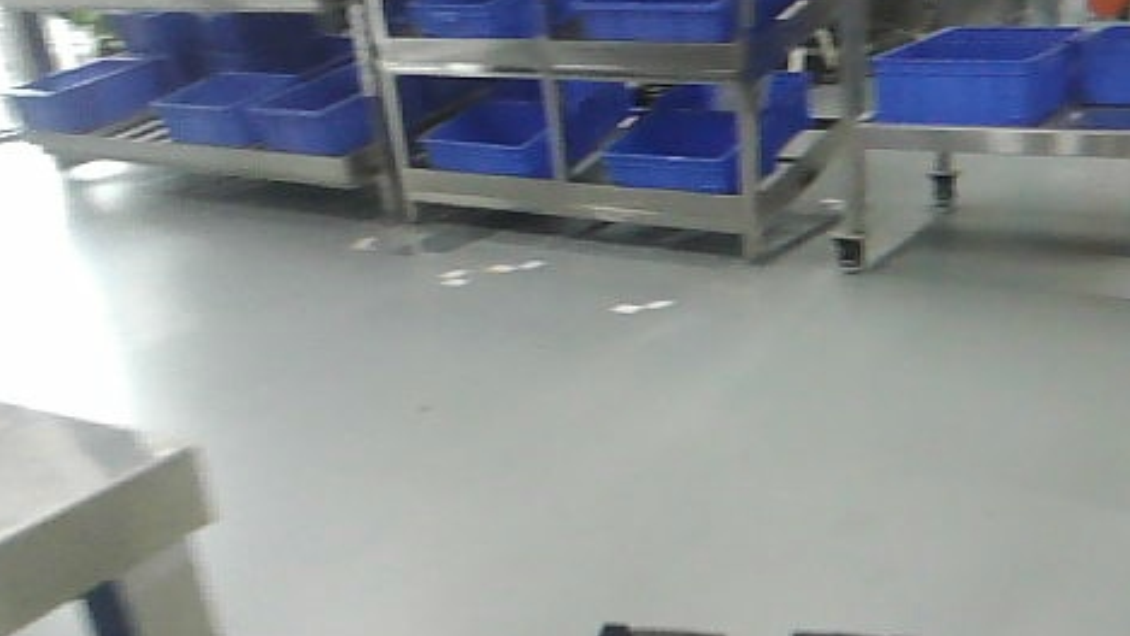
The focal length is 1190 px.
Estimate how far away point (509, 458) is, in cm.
223.1
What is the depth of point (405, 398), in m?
2.526
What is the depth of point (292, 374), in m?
2.693
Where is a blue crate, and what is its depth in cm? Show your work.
Pixel: (960, 73)
Endpoints: (878, 77), (1073, 77)
Size in pixels = 1073 − 878 = 195 px
Real size ≈ 45.8 cm
Depth = focal length × real size / size in pixels = 1190 × 45.8 / 195 = 279.5 cm
